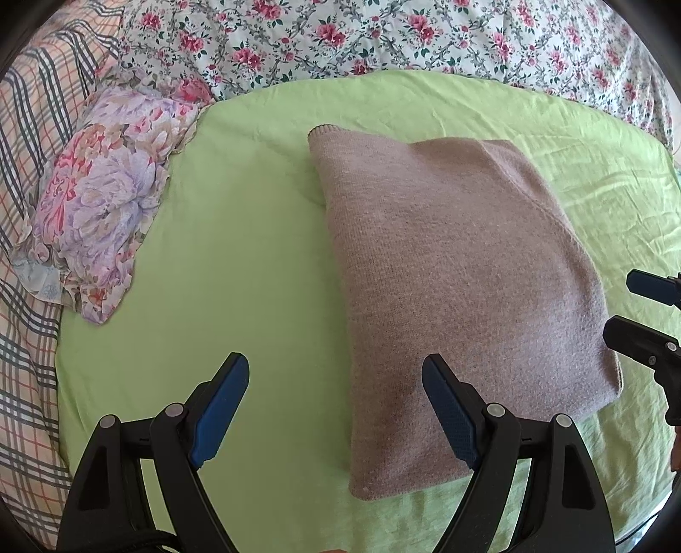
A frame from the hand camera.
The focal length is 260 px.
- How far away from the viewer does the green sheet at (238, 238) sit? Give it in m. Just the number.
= 0.262
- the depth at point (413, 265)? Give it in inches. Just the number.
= 5.9
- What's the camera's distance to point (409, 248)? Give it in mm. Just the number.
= 156
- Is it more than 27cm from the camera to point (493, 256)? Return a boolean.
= false
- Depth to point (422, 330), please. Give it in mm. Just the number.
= 135
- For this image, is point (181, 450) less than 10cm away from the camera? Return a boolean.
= true
